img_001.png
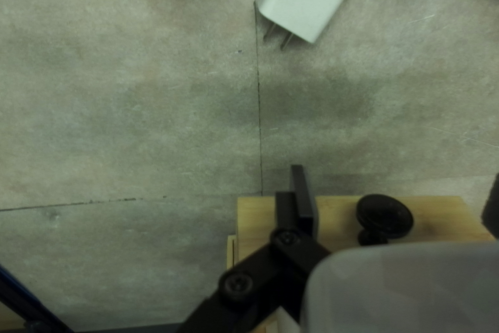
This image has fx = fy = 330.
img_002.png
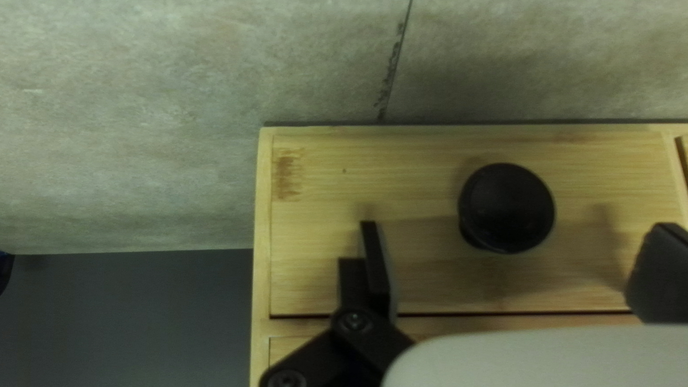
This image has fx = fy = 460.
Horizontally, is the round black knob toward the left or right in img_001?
Right.
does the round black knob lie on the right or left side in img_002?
Right.
